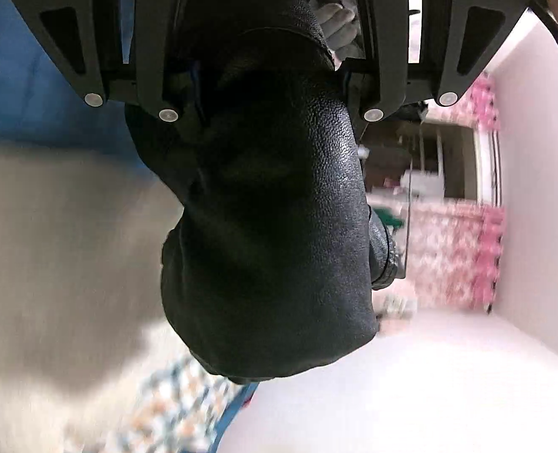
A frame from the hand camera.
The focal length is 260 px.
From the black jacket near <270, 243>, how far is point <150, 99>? Straight line: 0.06 metres.
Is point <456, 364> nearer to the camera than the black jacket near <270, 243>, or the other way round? The black jacket near <270, 243> is closest.
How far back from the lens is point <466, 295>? 2.08 metres or so.
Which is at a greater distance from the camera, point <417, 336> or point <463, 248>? Looks like point <463, 248>.
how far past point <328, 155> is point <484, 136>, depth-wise Something like 2.18 metres.
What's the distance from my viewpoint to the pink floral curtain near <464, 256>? Roughly 2.14 metres from the viewpoint.
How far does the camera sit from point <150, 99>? Roughly 0.07 metres from the viewpoint.
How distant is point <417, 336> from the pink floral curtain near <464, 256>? The distance is about 1.21 metres.
